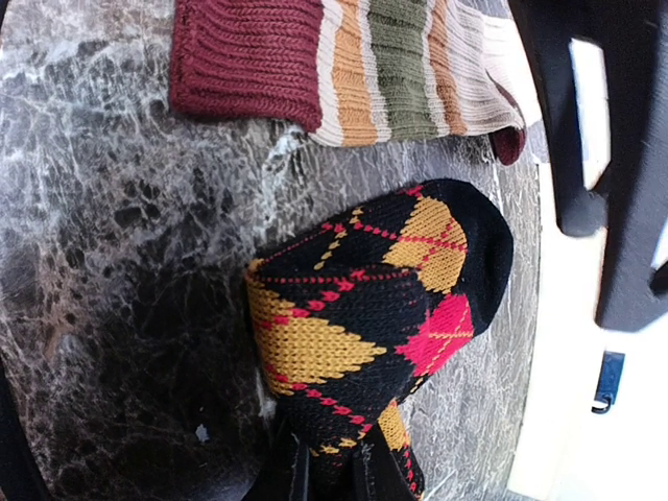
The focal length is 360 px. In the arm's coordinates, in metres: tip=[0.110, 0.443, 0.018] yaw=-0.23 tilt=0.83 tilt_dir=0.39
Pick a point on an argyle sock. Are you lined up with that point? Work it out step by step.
Argyle sock: pixel (365, 303)
Spot straight below the gripper: (307, 422)
Error right in the image ≈ -0.009 m (measured in the arm's xy plane; from this camera angle, the point appears right of the landing spot)
Error up in the image ≈ 0.041 m
Image right, in the arm's axes = (cos(yaw), sin(yaw)) = (cos(-0.23), sin(-0.23)) = (0.974, -0.228)
Image up, in the arm's axes = (-sin(yaw), cos(yaw)) = (0.228, 0.974)
Move = error right * image right + error up * image up = -0.009 * (0.974, -0.228) + 0.041 * (0.228, 0.974) = (0.001, 0.042) m
Goal = tip + move = (0.110, 0.443) + (0.001, 0.042) = (0.111, 0.485) m
Length of the move = sqrt(0.001^2 + 0.042^2) = 0.042 m
Lined up (within 0.02 m)? 0.042 >= 0.02, so no
